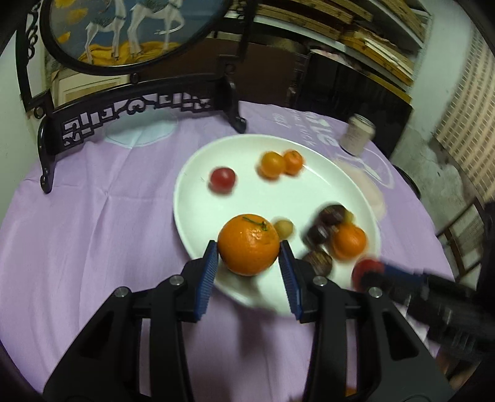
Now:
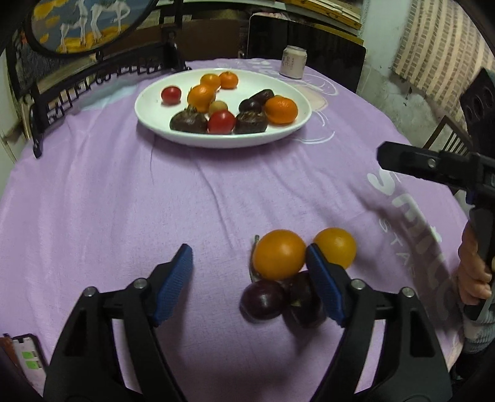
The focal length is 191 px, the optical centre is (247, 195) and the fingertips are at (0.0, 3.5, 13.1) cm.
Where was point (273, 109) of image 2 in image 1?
[343, 244]
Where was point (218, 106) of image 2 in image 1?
[285, 228]
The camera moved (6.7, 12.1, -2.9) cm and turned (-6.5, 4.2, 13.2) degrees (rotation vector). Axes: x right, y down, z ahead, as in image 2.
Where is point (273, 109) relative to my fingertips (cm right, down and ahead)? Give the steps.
In image 1: (343, 244)
Lens distortion: too large to triangulate
Estimated depth ≈ 22.7 cm
Right of the camera ≈ 3.3 cm
Down from the camera ≈ -11.2 cm
Offset = (right, down, depth) - fingertips = (3.3, -11.2, 22.7) - (0.0, 3.5, 13.1) = (3.3, -14.7, 9.6) cm
Between the fingers? no
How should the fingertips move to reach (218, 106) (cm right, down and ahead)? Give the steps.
In image 1: (285, 228)
Lens distortion: too large to triangulate
Estimated depth ≈ 22.8 cm
Right of the camera ≈ -3.8 cm
Down from the camera ≈ -11.7 cm
Offset = (right, down, depth) - fingertips = (-3.8, -11.7, 22.8) - (0.0, 3.5, 13.1) = (-3.8, -15.2, 9.7) cm
Between the fingers? no
